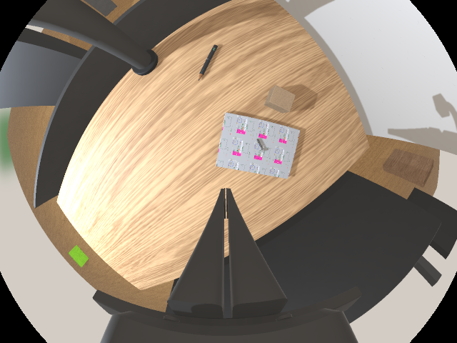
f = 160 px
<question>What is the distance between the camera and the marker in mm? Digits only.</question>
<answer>362</answer>
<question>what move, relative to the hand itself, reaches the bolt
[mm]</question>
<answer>right: 98, up: 16 and forward: 278</answer>
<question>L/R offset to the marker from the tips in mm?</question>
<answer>left: 49</answer>
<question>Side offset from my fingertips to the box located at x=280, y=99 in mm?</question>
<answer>right: 140</answer>
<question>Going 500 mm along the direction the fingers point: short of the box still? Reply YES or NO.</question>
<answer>NO</answer>
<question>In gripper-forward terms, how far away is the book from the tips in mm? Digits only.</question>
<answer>285</answer>
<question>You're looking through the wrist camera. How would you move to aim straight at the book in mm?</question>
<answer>right: 63 and up: 2</answer>
